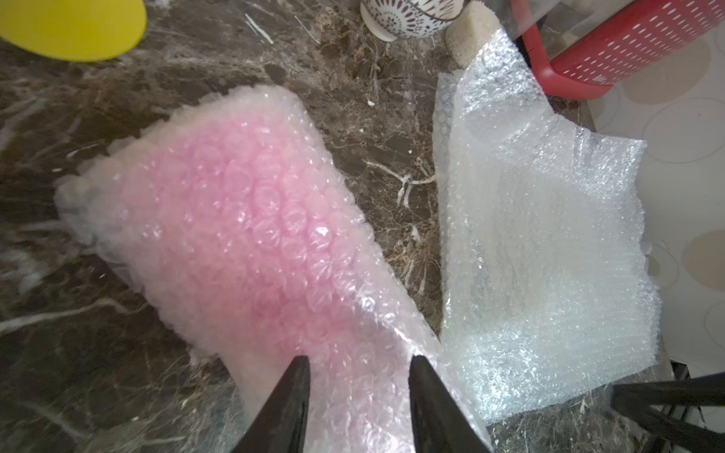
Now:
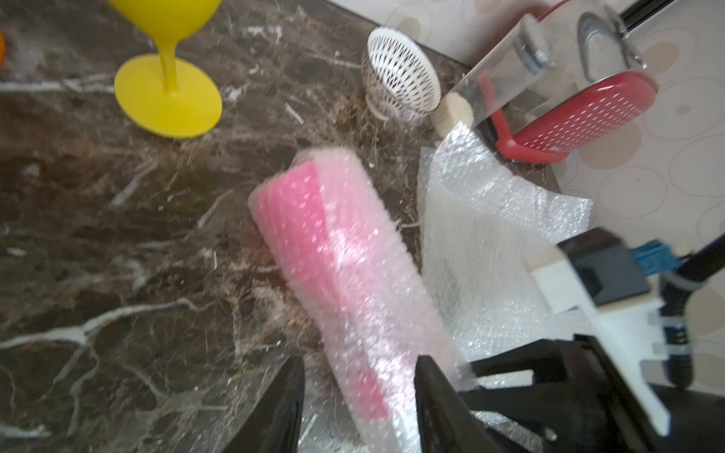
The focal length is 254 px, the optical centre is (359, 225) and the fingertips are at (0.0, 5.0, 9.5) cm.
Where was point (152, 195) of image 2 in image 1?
[40, 151]
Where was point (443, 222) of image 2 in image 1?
[465, 178]
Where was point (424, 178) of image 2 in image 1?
[441, 118]
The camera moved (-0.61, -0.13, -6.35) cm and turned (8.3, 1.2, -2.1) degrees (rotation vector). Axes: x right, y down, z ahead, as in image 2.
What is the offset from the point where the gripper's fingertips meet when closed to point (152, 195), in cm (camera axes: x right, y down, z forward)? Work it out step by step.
Same point in image 1: (40, 151)
Lens distortion: small
With the camera's turn undone = (40, 151) rotated by (-8.3, -1.2, 2.1) degrees = (40, 177)
Parallax in x = 40 - 152 = -112 px
Pixels from centre = 40 - 359 = -319 px
Depth = (focal length · move right - pixels from centre · move ahead) / parallax = (254 · (-0.61) - (-319) · (-6.35)) / (-112) = (-154.94 - 2025.65) / (-112) = -2180.59 / (-112) = 19.5 cm
Right of the camera = (x - centre x) · depth / focal length = (152 - 359) · 19.5 / 254 = -15.9 cm
Down from the camera = (y - centre y) · depth / focal length = (195 - 225) · 19.5 / 254 = -2.3 cm
From the fingertips = (right, down, depth) - fingertips = (-15.9, -2.3, 19.5) - (0.0, 5.0, 9.5) = (-15.9, -7.3, 10.0) cm
If I closed now, would that point be between the fingertips? no
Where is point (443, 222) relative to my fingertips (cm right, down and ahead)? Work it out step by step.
Same point in image 1: (465, 178)
Lens distortion: small
With the camera's turn undone = (465, 178) rotated by (-8.3, -1.2, 2.1) degrees = (458, 219)
Parallax in x = 458 - 443 = 15 px
Pixels from centre = 458 - 359 = 99 px
Depth = (focal length · move right - pixels from centre · move ahead) / parallax = (254 · (-0.61) - 99 · (-6.35)) / 15 = (-154.94 - (-628.65)) / 15 = 473.71 / 15 = 31.6 cm
Right of the camera = (x - centre x) · depth / focal length = (443 - 359) · 31.6 / 254 = 10.5 cm
Down from the camera = (y - centre y) · depth / focal length = (222 - 225) · 31.6 / 254 = -0.4 cm
From the fingertips = (right, down, depth) - fingertips = (10.5, -0.4, 31.6) - (0.0, 5.0, 9.5) = (10.5, -5.4, 22.1) cm
If I closed now, would that point be between the fingertips? no
